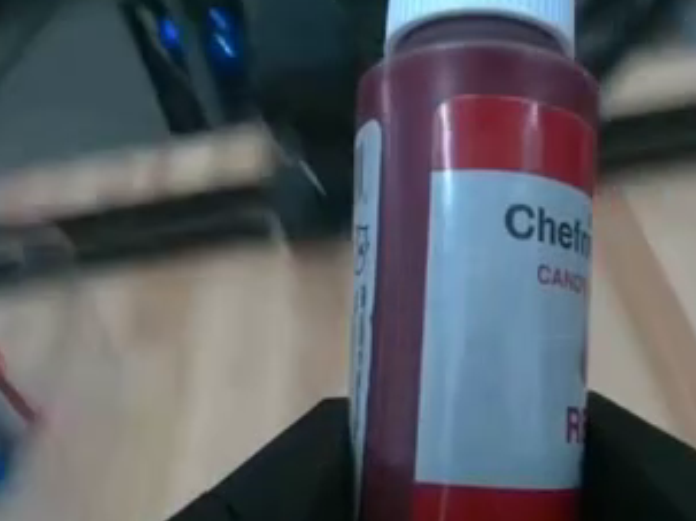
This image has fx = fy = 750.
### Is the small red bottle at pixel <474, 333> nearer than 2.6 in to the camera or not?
no

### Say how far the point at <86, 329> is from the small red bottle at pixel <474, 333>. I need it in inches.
21

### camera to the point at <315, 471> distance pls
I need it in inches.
3

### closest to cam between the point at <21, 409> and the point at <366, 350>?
point at <366, 350>

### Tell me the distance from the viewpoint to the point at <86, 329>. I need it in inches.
23

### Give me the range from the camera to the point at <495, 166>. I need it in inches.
4

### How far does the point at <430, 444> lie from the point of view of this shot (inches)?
3

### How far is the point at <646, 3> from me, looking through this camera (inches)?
20

